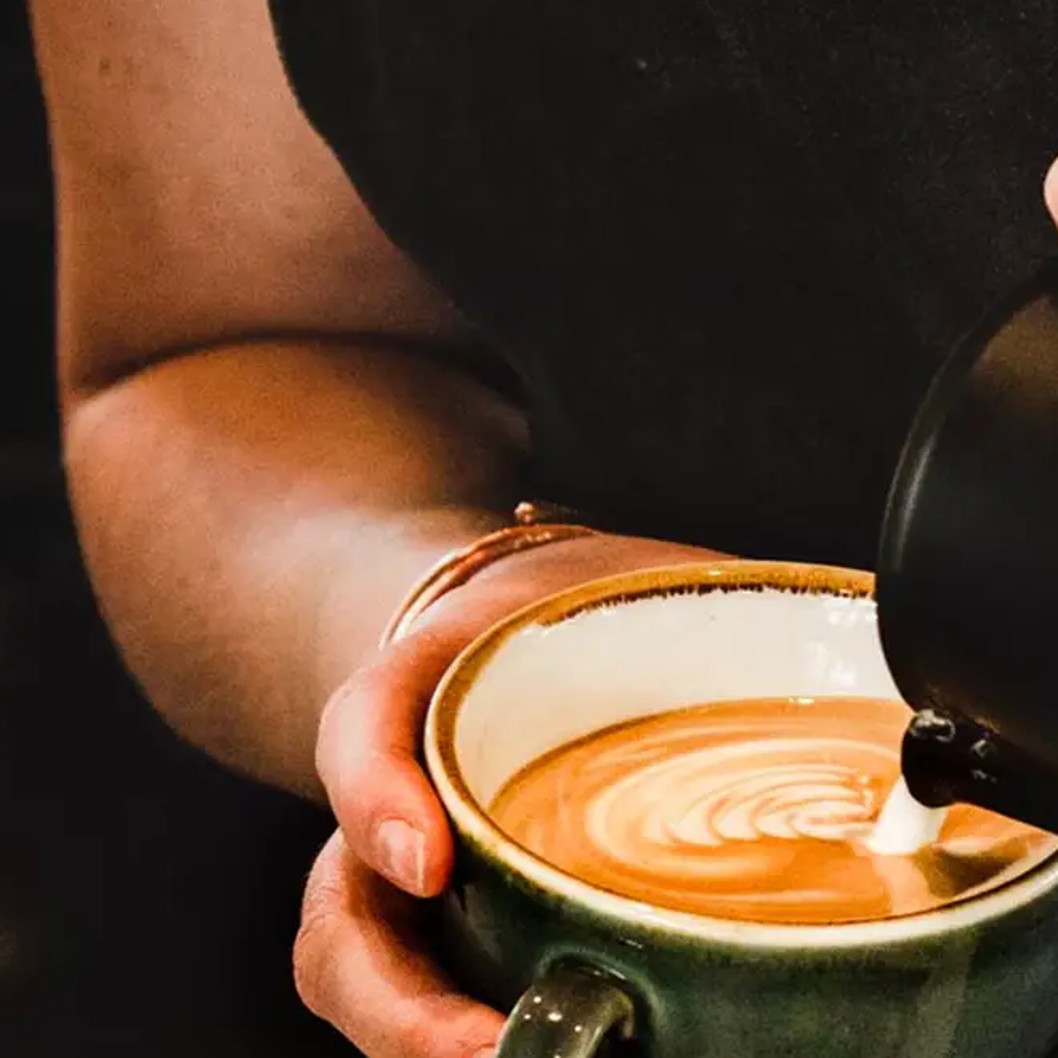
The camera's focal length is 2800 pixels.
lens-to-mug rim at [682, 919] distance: 419 millimetres
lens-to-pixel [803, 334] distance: 623 millimetres
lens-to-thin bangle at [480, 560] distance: 581 millimetres
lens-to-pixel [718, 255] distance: 630 millimetres
